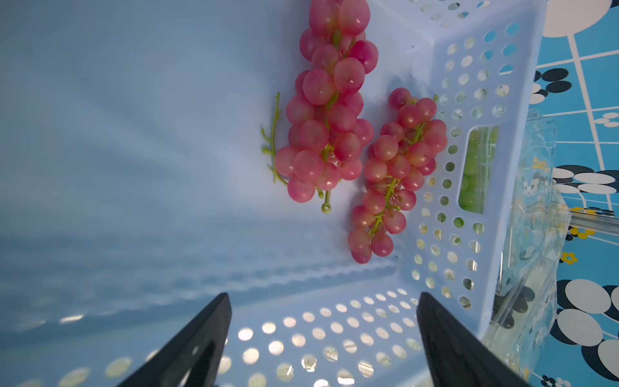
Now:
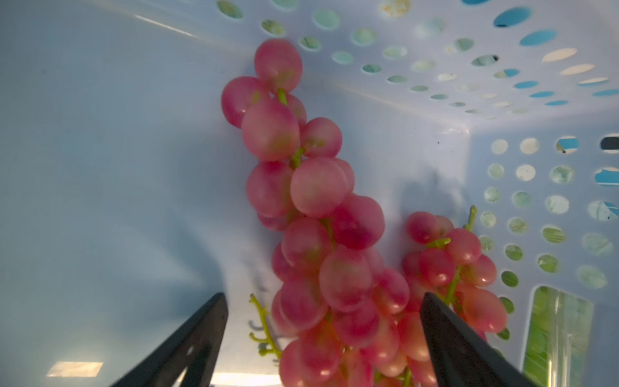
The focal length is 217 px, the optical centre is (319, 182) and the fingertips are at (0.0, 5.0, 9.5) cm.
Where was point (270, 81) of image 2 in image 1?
out of view
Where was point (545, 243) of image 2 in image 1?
[476, 101]
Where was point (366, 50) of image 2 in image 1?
out of view
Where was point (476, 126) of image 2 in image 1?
[438, 37]
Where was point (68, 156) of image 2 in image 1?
out of view
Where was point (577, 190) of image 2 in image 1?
[494, 62]
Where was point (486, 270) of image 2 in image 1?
[440, 132]
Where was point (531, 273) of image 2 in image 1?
[468, 123]
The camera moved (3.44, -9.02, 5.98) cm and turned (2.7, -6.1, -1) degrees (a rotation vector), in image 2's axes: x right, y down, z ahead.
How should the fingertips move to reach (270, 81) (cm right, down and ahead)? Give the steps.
Match in image 1: out of view, so can't triangulate
Depth ≈ 7.9 cm
Right of the camera ≈ -1.8 cm
Down from the camera ≈ -3.4 cm
From the fingertips = (right, down, depth) - fingertips = (-1.8, -3.4, 7.9) - (0.0, 5.0, 9.5) = (-1.8, -8.4, -1.6) cm
Between the fingers? no
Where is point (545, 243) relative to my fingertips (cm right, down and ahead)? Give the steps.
Match in image 1: (476, 101)
Lens distortion: small, but non-square pixels can throw off triangulation
Depth ≈ 12.5 cm
Right of the camera = (x - centre x) · depth / focal length = (545 - 319) · 12.5 / 217 = 13.0 cm
Down from the camera = (y - centre y) · depth / focal length = (243 - 182) · 12.5 / 217 = 3.5 cm
From the fingertips = (right, down, depth) - fingertips = (13.0, 3.5, 12.5) - (0.0, 5.0, 9.5) = (13.0, -1.5, 3.0) cm
Between the fingers? no
